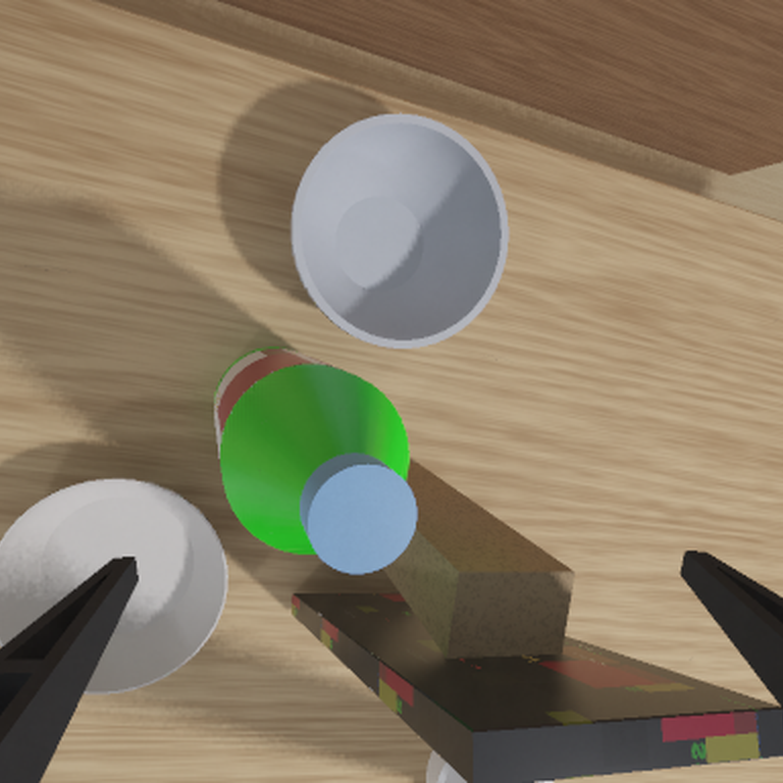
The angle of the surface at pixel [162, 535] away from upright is 90°.
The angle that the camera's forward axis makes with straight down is 20°.
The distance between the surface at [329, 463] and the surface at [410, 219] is 9.0 inches.
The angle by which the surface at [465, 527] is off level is 90°.
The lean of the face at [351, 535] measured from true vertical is 90°.
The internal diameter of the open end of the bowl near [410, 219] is 4.3 inches.
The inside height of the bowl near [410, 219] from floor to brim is 1.8 inches.
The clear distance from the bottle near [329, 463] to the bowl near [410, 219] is 0.8 inches.
